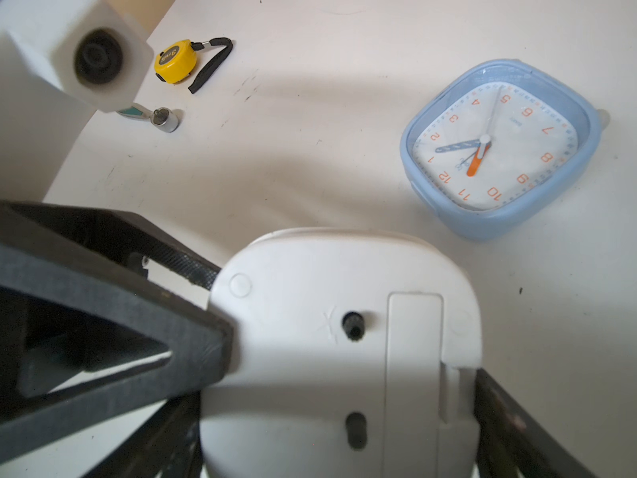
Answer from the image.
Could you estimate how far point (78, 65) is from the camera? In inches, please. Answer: 2.9 inches, roughly.
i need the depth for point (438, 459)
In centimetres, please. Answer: That's 7.1 centimetres.
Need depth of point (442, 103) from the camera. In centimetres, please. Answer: That's 17.5 centimetres.
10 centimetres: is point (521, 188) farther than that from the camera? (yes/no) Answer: Yes.
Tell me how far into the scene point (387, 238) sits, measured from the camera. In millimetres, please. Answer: It's roughly 74 millimetres from the lens.
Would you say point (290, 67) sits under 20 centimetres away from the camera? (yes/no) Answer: No.
